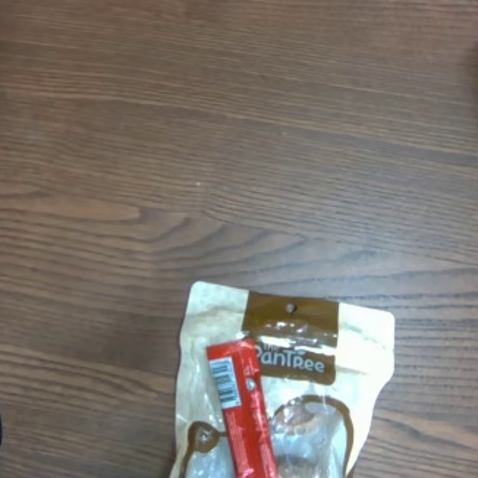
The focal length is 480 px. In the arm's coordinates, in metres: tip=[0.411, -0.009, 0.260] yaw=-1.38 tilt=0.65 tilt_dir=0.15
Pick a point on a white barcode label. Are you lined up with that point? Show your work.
White barcode label: at (220, 365)
Spot straight below the gripper: (231, 373)
Gap right in the picture ≈ -0.007 m
Gap up in the picture ≈ 0.004 m
Picture right, in the arm's axes = (cos(yaw), sin(yaw)) = (cos(-1.38), sin(-1.38)) = (0.190, -0.982)
Picture up, in the arm's axes = (-sin(yaw), cos(yaw)) = (0.982, 0.190)
Move = gap right · picture right + gap up · picture up = -0.007 · (0.190, -0.982) + 0.004 · (0.982, 0.190) = (0.003, 0.008) m
Target = tip + move = (0.411, -0.009) + (0.003, 0.008) = (0.414, -0.001) m
Distance to move = √(0.003² + 0.008²) = 0.009 m
Lined up (within 0.02 m)? 0.009 < 0.02, so yes
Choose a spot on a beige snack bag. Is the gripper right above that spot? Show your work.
Beige snack bag: at (324, 340)
Spot straight below the gripper: (231, 373)
Gap right in the picture ≈ 0.068 m
Gap up in the picture ≈ 0.023 m
Picture right, in the arm's axes = (cos(yaw), sin(yaw)) = (cos(-1.38), sin(-1.38)) = (0.190, -0.982)
Picture up, in the arm's axes = (-sin(yaw), cos(yaw)) = (0.982, 0.190)
Move = gap right · picture right + gap up · picture up = 0.068 · (0.190, -0.982) + 0.023 · (0.982, 0.190) = (0.036, -0.062) m
Target = tip + move = (0.411, -0.009) + (0.036, -0.062) = (0.447, -0.071) m
Distance to move = √(0.036² + (-0.062)²) = 0.072 m
Lined up (within 0.02 m)? 0.072 ≥ 0.02, so no
